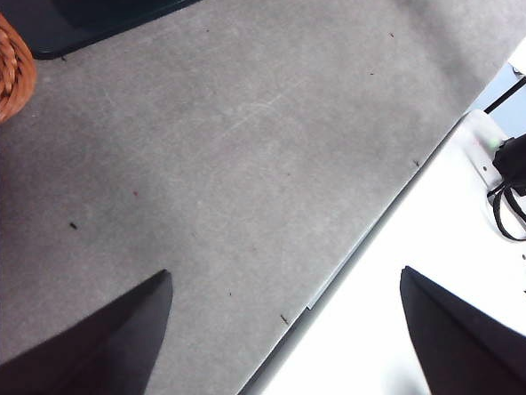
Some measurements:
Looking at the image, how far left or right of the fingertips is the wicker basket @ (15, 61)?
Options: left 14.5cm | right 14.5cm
left 14.5cm
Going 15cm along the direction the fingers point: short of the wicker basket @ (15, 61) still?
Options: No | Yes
No
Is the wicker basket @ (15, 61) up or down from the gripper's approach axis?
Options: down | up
up
